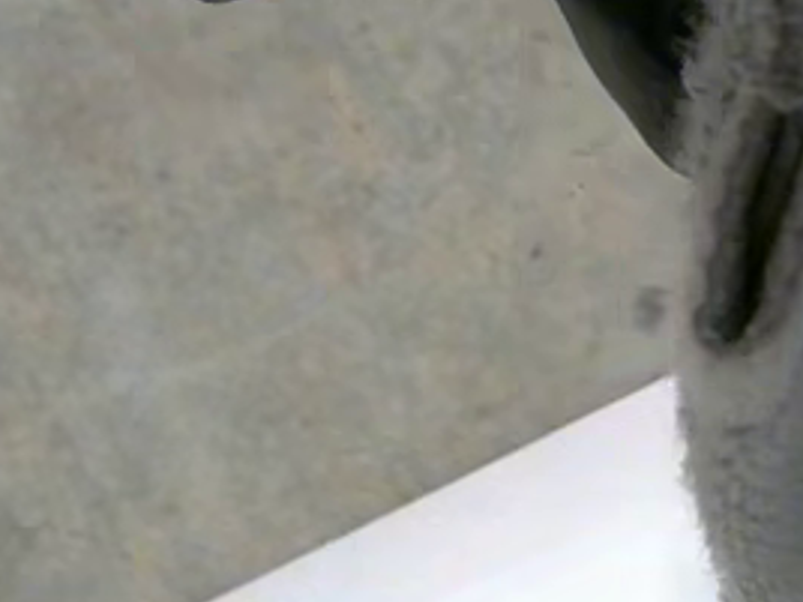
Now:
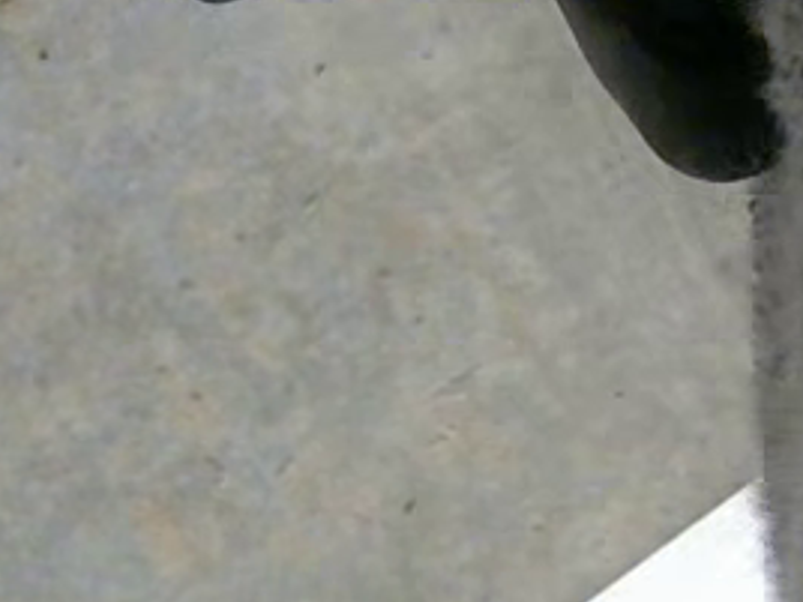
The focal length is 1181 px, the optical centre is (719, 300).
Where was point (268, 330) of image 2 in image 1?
[424, 76]
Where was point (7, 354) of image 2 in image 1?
[204, 69]
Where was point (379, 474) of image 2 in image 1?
[512, 220]
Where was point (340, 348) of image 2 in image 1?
[488, 101]
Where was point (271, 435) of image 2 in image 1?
[420, 172]
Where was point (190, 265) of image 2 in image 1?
[362, 7]
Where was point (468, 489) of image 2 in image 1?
[592, 246]
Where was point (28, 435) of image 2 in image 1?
[217, 142]
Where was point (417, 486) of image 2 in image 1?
[546, 236]
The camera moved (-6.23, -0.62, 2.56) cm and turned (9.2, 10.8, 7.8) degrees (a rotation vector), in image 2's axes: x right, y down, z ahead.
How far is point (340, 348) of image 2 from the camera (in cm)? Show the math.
In image 1: (488, 101)
Lens distortion: small
Without the rotation = (488, 101) rotated by (-9.2, -10.8, -7.8) degrees = (236, 337)
Shift in x = 236 - 340 = -104 px
Pixels from centre = 236 - 719 = -483 px
Depth = (focal length · move right - pixels from centre · move ahead) / shift = (1181 · (-6.23) - (-483) · 2.56) / (-104) = (-7357.63 - (-1236.48)) / (-104) = -6121.15 / (-104) = 58.9 cm
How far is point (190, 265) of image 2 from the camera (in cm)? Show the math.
In image 1: (362, 7)
Lens distortion: small
Without the rotation = (362, 7) rotated by (-9.2, -10.8, -7.8) degrees = (87, 256)
Shift in x = 87 - 190 = -103 px
Pixels from centre = 87 - 719 = -632 px
Depth = (focal length · move right - pixels from centre · move ahead) / shift = (1181 · (-6.23) - (-632) · 2.56) / (-103) = (-7357.63 - (-1617.92)) / (-103) = -5739.71 / (-103) = 55.7 cm
